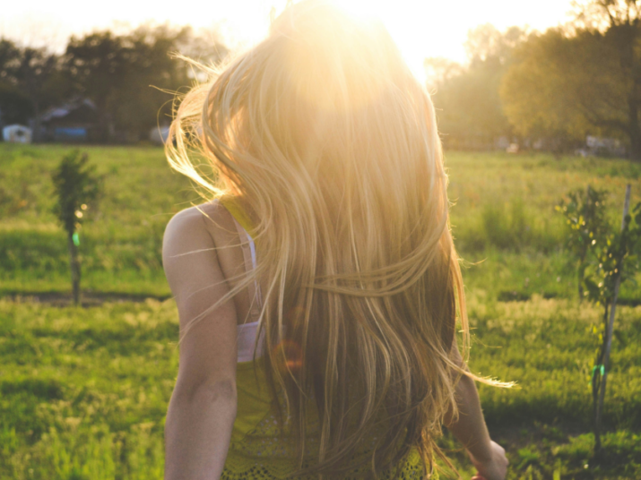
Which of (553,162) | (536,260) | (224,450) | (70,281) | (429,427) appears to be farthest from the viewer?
(70,281)

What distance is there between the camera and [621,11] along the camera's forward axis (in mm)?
3951

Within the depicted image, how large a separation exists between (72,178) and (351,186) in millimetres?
8235

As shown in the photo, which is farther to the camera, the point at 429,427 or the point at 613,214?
the point at 613,214

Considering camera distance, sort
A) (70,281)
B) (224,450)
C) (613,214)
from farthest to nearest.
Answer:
(70,281), (613,214), (224,450)

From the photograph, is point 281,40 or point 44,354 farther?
point 44,354

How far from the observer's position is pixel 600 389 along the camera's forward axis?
3.53 meters

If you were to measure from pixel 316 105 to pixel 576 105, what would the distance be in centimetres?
396

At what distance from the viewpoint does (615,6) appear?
13.0ft

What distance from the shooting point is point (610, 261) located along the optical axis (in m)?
3.32

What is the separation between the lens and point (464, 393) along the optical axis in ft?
5.43

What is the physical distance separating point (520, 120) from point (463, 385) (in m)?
4.48

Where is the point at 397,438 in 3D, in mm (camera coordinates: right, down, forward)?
(184, 477, 1406)

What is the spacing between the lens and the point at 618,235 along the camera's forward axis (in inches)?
135

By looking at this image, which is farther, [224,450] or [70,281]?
[70,281]

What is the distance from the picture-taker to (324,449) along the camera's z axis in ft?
4.22

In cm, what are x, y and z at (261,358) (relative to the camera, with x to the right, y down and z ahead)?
(-13, 27, 130)

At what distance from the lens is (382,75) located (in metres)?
1.33

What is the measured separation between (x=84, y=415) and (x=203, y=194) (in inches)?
132

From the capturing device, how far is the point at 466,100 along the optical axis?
8872 mm

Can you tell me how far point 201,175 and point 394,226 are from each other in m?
0.59

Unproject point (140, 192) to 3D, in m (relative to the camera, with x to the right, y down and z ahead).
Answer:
(-6.30, -1.68, 20.10)

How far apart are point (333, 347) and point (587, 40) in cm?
389
